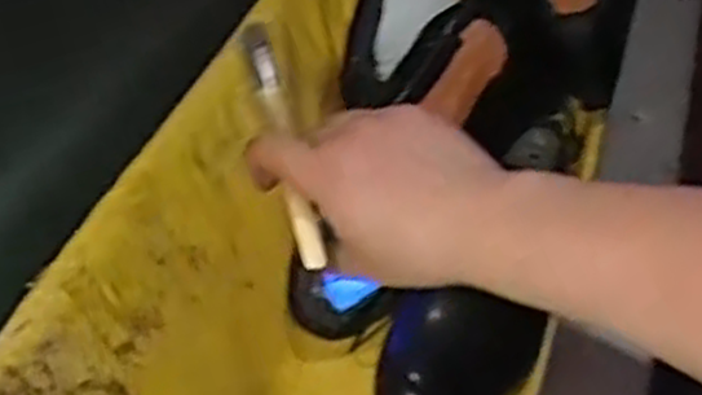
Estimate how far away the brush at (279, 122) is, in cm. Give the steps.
Edges: (252, 22), (321, 269)
Actual size across the view ≈ 13.5 cm
Apparent size = √((321 - 252)² + (269 - 22)²) = 256 px
Focal length ≈ 1000 px
Distance from the camera = focal length × actual size / apparent size = 1000 × 13.5 / 256 = 52.7 cm
